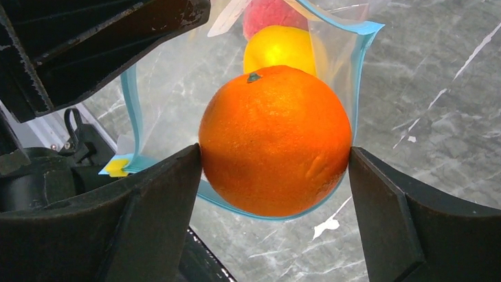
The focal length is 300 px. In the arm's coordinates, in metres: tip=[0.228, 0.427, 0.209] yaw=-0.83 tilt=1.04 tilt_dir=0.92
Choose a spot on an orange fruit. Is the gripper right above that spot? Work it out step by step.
Orange fruit: pixel (274, 128)
Where the gripper would land: (275, 153)
Offset right in the picture: about 0.009 m
Offset up in the picture: about 0.010 m
Picture right, in the arm's axes = (cos(yaw), sin(yaw)) = (cos(-0.83), sin(-0.83)) = (0.675, -0.738)
Picture up, in the arm's axes = (-sin(yaw), cos(yaw)) = (0.738, 0.675)
Move = offset right * picture right + offset up * picture up = 0.009 * (0.675, -0.738) + 0.010 * (0.738, 0.675) = (0.013, 0.000) m
New position = tip + move = (0.228, 0.427) + (0.013, 0.000) = (0.241, 0.427) m
Length of the move = sqrt(0.013^2 + 0.000^2) = 0.013 m
Lined up (within 0.02 m)? 0.013 < 0.02, so yes
